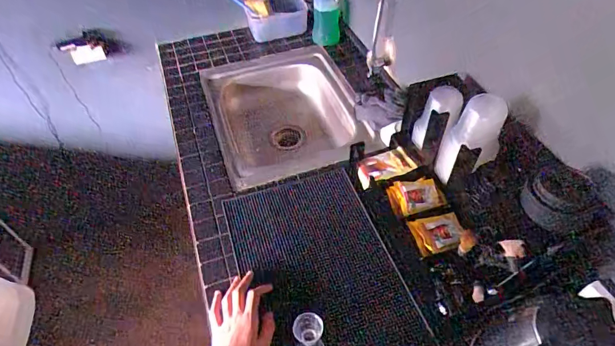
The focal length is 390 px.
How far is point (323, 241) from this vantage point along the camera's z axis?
766 millimetres

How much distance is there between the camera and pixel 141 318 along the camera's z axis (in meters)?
0.730

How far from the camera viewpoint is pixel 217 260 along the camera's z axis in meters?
0.778

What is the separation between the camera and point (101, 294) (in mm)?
733

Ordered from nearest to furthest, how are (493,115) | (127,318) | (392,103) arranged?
(493,115) → (127,318) → (392,103)

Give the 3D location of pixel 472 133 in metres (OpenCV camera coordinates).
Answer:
(0.284, -0.068, 0.676)

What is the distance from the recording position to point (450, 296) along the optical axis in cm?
63.2

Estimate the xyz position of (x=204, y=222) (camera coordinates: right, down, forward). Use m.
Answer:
(-0.217, 0.104, 0.827)

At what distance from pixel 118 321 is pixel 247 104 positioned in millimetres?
725

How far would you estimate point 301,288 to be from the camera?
72.4cm

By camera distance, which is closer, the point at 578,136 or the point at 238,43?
the point at 578,136

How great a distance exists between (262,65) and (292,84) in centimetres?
11.4

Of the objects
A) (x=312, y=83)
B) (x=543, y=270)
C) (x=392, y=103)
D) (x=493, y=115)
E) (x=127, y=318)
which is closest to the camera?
(x=543, y=270)

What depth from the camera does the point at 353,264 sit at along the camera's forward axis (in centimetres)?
72.4

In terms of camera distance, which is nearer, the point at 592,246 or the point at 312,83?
the point at 592,246

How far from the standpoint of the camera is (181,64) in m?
1.269

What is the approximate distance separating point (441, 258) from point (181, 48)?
3.406 feet

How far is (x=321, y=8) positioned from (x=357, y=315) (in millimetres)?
1006

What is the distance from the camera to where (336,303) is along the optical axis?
69.4cm

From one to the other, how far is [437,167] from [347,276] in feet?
0.889

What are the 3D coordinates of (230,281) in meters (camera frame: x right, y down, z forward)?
(-0.145, 0.204, 0.737)

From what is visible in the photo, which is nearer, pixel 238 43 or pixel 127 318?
pixel 127 318

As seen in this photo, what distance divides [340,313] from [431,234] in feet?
0.697
